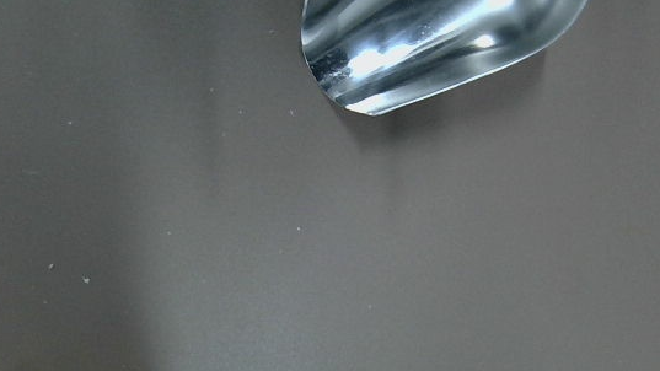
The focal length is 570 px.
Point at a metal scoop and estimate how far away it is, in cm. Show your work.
Pixel: (397, 32)
Endpoints: (301, 37), (557, 37)
Apparent size = 557 − 301 = 256 px
Physical size ≈ 12.6 cm
Depth = focal length × physical size / apparent size = 570 × 12.6 / 256 = 28.1 cm
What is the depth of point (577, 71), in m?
0.321
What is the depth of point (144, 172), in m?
0.302
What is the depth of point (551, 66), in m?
0.318
